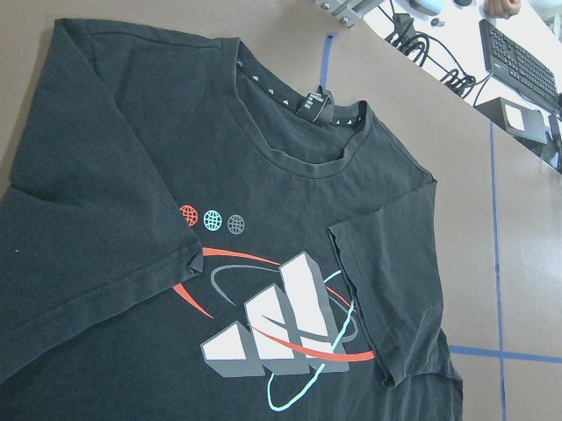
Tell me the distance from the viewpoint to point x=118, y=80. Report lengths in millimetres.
319 mm

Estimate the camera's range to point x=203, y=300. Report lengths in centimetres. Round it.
34 cm

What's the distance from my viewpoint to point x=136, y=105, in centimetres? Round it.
33 cm

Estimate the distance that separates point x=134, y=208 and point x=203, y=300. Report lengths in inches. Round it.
4 in

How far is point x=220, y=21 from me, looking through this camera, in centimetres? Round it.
40 cm

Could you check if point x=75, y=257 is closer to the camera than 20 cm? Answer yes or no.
no

